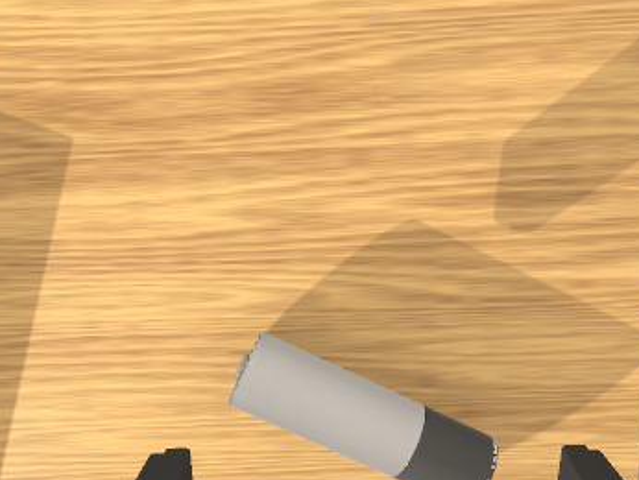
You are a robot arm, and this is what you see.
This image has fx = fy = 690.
What's the camera depth reading for the battery at pixel [364, 421]?
1) 4 cm 2) 8 cm 3) 17 cm
-> 3
What is the distance between the camera and the spot at [501, 440]?
1) 28 cm 2) 19 cm
-> 2
what is distance of the spot at [178, 421] to the camera
1) 20 cm 2) 11 cm 3) 36 cm 4) 65 cm
-> 1
depth of the spot at [41, 113]
1) 11 cm 2) 5 cm 3) 18 cm 4) 7 cm
-> 3
What's the distance between the battery at pixel [364, 421] and the spot at [8, 56]?
1) 12 cm 2) 6 cm
-> 1
What's the distance to the spot at [108, 408] from the camera position?
1) 20 cm 2) 42 cm 3) 13 cm 4) 29 cm
-> 1
Estimate the camera's range to the spot at [152, 54].
1) 8 cm 2) 17 cm 3) 36 cm 4) 75 cm
-> 2
